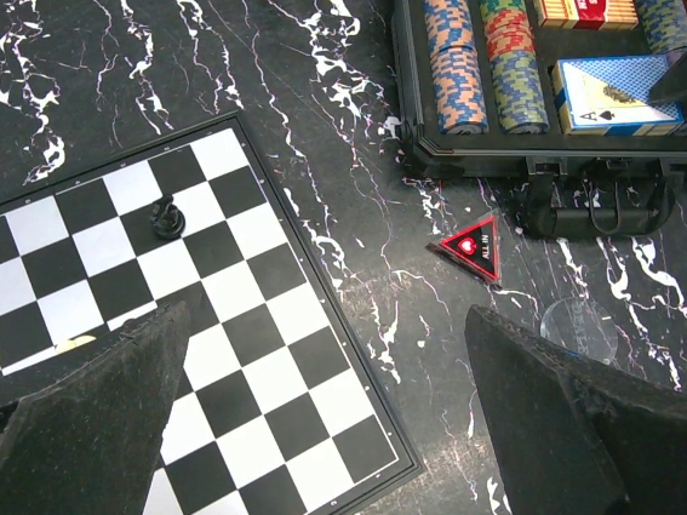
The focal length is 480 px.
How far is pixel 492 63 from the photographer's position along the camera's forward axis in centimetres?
39.5

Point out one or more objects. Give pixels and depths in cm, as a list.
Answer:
- chessboard [99, 242]: 34.4 cm

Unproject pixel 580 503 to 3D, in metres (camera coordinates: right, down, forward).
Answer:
(0.042, 0.043, 0.084)

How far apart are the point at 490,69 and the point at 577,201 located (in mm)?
145

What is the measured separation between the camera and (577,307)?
0.406m

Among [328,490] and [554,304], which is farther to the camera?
[554,304]

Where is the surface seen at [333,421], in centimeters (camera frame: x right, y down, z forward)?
(-0.7, 11.5, 33.4)

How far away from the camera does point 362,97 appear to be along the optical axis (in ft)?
1.424

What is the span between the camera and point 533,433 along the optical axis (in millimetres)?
102

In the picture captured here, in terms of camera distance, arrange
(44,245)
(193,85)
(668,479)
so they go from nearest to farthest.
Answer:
(668,479) < (44,245) < (193,85)

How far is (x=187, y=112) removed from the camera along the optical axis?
406 millimetres

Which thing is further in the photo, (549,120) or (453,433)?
(549,120)

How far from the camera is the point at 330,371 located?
0.343m

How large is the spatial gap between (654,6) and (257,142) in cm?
37.7

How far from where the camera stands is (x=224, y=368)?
0.333 meters

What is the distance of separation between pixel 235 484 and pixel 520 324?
0.253 meters

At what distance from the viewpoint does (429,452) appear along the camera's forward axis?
1.175ft

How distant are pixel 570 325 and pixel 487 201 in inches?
4.94
